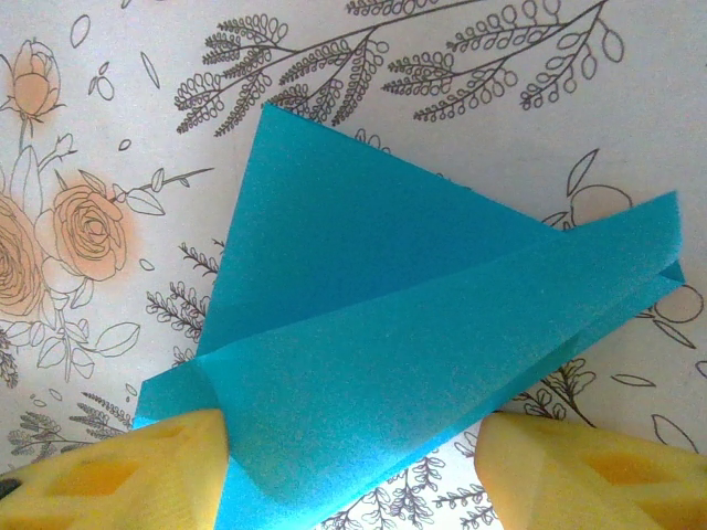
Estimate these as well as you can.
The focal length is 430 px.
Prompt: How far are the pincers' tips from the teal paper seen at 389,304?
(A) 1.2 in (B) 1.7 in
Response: A

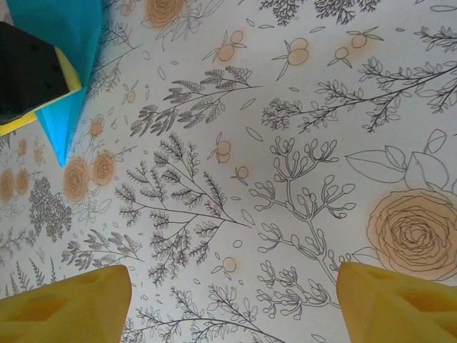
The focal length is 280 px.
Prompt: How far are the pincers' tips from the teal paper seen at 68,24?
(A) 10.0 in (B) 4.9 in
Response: A

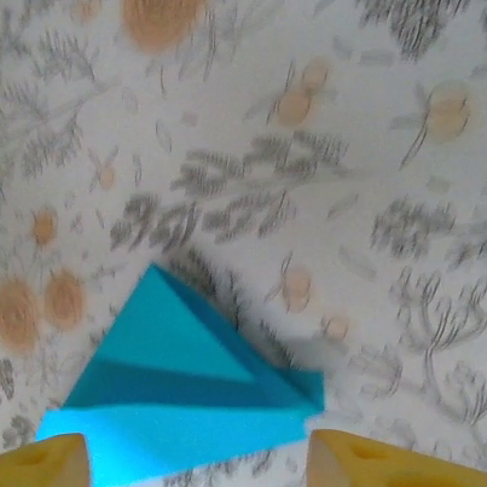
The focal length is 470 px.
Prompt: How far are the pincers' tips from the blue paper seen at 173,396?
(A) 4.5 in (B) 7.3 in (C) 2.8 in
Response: C

